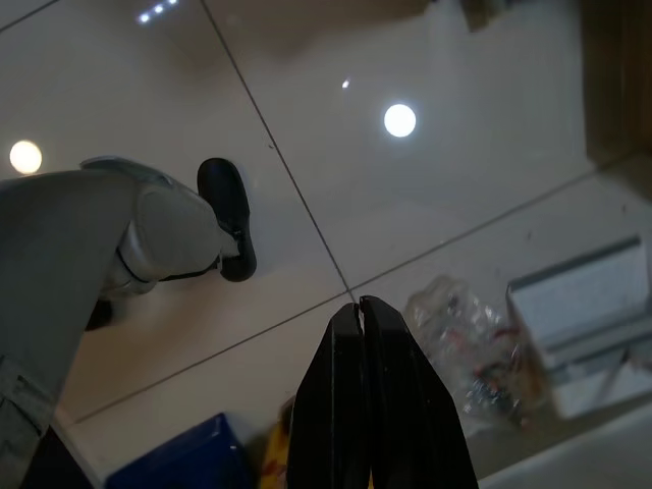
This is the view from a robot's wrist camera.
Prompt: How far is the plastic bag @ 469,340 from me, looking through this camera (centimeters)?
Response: ~68 centimeters

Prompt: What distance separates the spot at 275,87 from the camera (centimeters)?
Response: ~61 centimeters

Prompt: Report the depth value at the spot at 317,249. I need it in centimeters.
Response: ~67 centimeters

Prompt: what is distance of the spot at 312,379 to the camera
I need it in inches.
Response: ~3 inches

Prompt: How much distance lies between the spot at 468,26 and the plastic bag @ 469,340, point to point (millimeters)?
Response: ~485 millimeters

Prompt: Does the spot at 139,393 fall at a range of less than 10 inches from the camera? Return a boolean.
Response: false

